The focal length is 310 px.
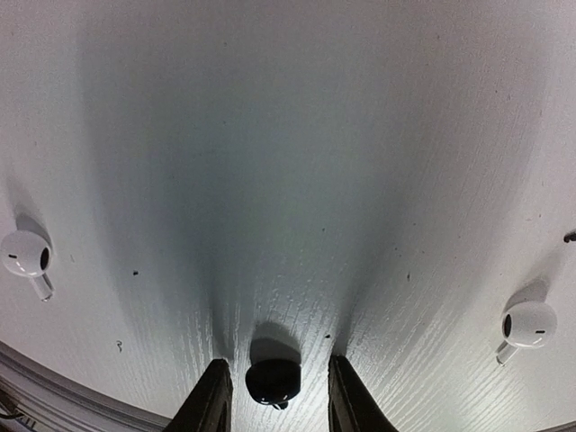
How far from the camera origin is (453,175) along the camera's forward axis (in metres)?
0.06

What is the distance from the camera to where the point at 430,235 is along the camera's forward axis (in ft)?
0.22

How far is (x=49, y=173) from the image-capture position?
0.07m

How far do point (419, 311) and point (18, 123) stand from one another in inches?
5.04

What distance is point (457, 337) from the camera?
3.29 inches

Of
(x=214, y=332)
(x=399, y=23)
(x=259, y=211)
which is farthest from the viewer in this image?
(x=214, y=332)

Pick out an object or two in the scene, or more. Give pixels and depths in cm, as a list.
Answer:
- black earbud [272,382]: 8.8 cm

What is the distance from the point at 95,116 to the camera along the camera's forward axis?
6.2cm

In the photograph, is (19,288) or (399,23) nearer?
(399,23)

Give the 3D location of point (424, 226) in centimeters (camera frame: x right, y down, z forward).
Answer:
(3.3, 0.2, 6.7)

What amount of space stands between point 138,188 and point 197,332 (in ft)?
0.16

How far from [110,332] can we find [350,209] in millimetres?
97

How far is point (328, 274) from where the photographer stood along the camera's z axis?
2.99 inches

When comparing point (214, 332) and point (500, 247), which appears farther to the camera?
point (214, 332)

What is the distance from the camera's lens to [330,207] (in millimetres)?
68

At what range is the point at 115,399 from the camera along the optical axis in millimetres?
131

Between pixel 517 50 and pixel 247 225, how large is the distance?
0.07 meters

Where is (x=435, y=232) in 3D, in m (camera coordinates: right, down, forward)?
(0.037, 0.004, 0.068)
